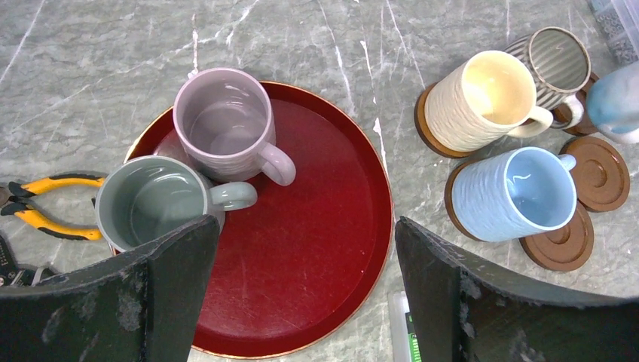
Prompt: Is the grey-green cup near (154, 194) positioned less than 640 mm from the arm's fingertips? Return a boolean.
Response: True

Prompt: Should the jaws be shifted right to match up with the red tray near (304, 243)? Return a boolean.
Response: False

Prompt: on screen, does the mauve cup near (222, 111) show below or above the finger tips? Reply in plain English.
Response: The mauve cup near (222, 111) appears above the finger tips in the picture.

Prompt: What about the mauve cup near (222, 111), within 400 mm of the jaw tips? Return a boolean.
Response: True

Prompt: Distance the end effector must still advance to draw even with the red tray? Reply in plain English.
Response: 104 mm forward.

